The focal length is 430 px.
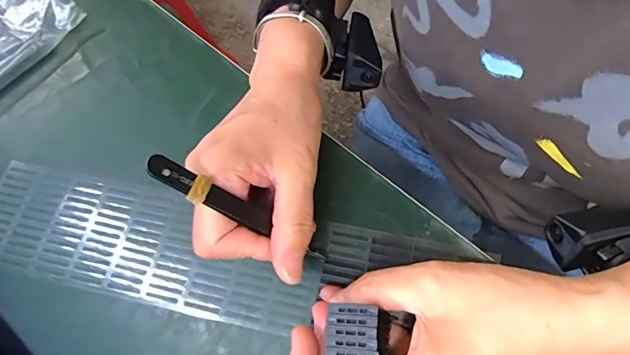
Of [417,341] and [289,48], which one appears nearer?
[417,341]

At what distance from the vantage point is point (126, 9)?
0.370 metres

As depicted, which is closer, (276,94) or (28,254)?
(276,94)

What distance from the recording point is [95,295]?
28.4cm

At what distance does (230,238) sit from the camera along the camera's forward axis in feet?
0.734

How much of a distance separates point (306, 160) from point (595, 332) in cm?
16.2

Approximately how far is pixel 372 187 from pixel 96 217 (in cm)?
18.5

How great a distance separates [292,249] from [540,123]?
0.166 metres

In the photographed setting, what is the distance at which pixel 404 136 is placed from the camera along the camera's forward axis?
455mm

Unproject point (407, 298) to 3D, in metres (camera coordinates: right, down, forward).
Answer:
(0.045, 0.057, 0.205)

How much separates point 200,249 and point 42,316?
13.7 centimetres

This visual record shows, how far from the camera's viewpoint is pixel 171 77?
33.8 cm

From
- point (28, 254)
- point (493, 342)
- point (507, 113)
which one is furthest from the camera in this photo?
point (28, 254)

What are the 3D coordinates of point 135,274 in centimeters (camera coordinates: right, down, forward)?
(-11.2, 6.0, 28.4)

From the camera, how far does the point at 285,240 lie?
0.227m

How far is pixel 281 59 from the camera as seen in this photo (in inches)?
10.74

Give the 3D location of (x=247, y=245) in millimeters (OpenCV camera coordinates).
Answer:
(-34, 35, 228)

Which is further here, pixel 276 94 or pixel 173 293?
pixel 173 293

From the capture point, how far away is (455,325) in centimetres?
18.8

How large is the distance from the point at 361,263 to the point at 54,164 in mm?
226

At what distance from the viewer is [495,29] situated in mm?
230

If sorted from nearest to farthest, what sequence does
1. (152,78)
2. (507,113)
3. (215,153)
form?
(215,153)
(507,113)
(152,78)

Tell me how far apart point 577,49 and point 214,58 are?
9.68 inches
